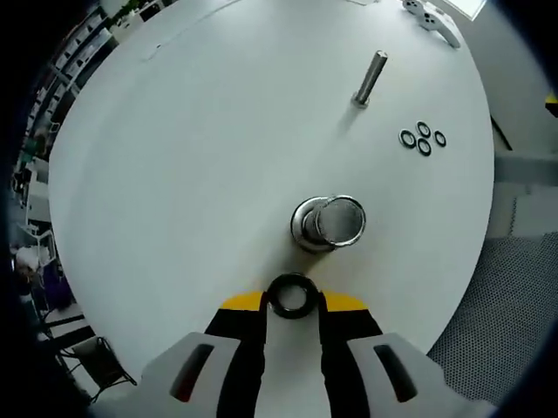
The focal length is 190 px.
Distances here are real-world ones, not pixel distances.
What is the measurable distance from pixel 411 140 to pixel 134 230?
273 millimetres

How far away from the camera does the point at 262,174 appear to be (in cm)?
13.1

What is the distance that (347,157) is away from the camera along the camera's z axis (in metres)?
0.132

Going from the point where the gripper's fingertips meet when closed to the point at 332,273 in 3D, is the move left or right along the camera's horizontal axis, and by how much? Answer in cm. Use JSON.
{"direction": "right", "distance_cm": 3.3}

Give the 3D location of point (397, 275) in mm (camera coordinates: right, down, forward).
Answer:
(84, 50, 122)

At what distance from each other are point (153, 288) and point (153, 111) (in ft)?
0.620

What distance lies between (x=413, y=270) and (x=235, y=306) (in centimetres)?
13.5

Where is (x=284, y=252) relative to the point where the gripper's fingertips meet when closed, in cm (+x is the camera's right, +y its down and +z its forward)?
(-0.1, -2.2, 0.1)

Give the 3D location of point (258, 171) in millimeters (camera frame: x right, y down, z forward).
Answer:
(-23, -30, 132)

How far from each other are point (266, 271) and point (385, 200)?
0.103m

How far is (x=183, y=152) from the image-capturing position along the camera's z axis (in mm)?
135

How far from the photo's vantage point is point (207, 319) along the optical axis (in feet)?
0.396

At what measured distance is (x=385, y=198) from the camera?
5.04 inches

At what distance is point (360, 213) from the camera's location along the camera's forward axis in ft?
0.206

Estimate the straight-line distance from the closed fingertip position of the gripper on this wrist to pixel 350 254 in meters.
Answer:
0.049

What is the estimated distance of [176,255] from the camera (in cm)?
12.6

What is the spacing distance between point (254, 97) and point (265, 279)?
0.495ft

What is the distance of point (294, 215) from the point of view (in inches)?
4.45

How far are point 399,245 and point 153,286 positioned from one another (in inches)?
8.47

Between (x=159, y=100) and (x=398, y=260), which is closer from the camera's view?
(x=398, y=260)

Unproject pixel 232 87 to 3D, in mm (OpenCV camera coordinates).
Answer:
(-56, -120, 141)

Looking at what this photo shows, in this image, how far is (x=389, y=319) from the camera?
0.387ft

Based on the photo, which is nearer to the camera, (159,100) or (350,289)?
(350,289)

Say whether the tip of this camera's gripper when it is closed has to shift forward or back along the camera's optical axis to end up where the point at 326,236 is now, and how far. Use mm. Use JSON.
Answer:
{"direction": "back", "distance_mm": 63}
